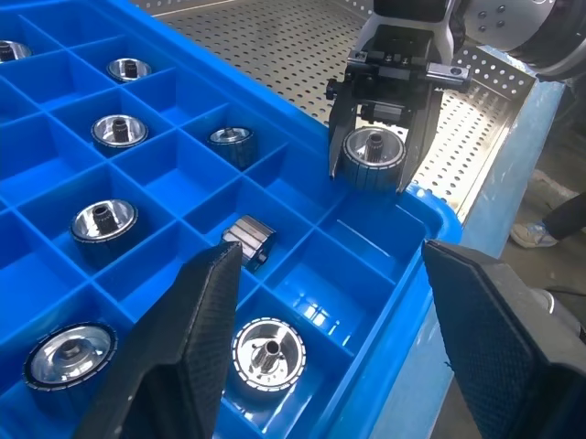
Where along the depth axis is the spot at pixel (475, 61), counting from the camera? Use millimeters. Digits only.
536
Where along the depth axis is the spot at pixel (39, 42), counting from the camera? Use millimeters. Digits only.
264
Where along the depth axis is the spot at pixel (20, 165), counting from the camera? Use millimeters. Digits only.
217
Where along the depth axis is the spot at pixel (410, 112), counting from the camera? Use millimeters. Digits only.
223
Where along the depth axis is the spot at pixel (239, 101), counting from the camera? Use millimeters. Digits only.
256
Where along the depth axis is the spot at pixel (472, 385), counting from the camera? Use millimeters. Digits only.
75
